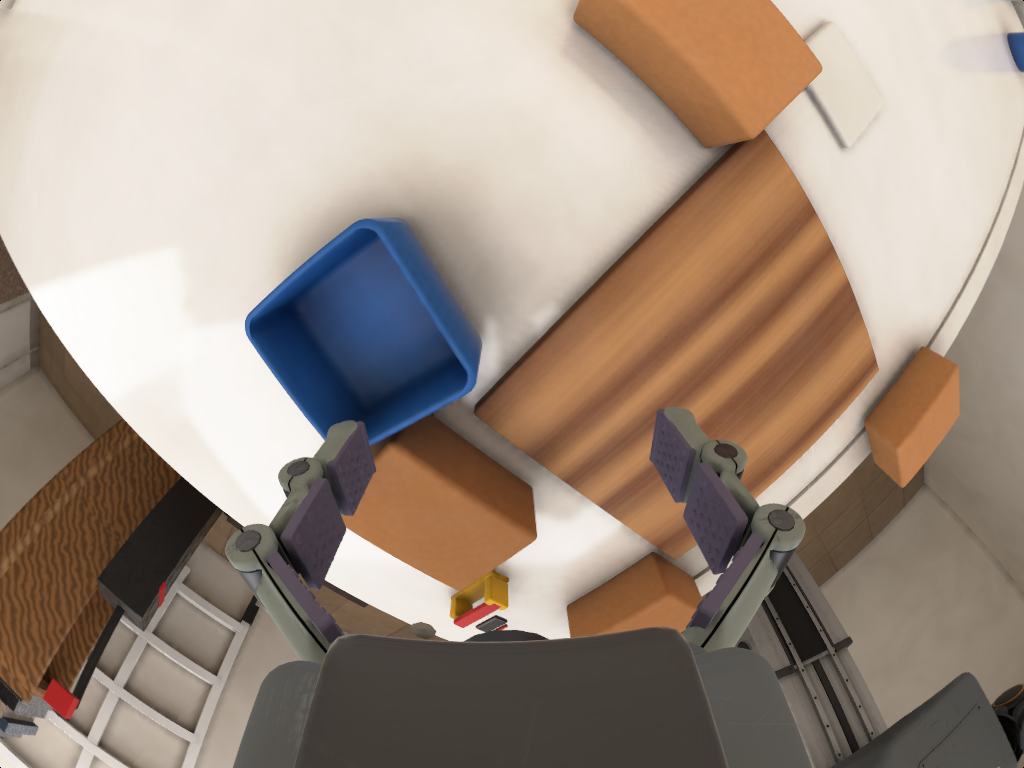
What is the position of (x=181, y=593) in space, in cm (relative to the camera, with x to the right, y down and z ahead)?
(-168.4, 106.8, 123.8)

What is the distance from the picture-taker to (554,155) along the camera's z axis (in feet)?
0.564

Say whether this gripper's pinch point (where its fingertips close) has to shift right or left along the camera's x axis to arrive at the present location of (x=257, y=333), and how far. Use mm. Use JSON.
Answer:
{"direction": "left", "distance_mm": 126}

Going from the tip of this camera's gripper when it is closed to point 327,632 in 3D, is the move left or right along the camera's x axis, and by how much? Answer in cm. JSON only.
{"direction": "left", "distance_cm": 3.6}

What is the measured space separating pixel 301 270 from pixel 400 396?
9.4 cm

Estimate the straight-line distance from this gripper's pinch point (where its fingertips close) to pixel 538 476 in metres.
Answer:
0.124

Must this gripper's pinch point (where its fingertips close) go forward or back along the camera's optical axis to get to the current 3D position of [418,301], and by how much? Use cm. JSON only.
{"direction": "forward", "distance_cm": 6.1}

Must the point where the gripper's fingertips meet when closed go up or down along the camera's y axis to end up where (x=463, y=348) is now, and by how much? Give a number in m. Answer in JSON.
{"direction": "up", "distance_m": 0.036}

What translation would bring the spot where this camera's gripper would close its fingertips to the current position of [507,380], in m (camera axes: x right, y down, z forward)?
(-0.002, -0.023, 0.073)

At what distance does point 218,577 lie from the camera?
4.953 ft

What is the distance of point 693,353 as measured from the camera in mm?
206

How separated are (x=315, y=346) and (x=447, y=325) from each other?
0.320ft

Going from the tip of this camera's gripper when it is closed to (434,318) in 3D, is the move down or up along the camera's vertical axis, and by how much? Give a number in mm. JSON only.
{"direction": "up", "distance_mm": 48}

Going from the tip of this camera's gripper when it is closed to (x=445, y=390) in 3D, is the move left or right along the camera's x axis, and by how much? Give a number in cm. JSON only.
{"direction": "left", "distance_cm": 3.1}

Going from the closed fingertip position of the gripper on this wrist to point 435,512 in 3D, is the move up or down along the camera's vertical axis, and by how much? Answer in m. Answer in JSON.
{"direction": "down", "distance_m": 0.050}

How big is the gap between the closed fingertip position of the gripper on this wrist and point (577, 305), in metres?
0.092

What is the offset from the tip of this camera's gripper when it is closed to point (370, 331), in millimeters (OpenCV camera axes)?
(-79, -50, 67)

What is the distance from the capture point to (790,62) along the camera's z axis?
102 mm

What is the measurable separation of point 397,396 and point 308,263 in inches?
3.79

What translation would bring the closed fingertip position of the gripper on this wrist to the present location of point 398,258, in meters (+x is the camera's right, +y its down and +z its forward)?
(-0.046, -0.072, 0.007)
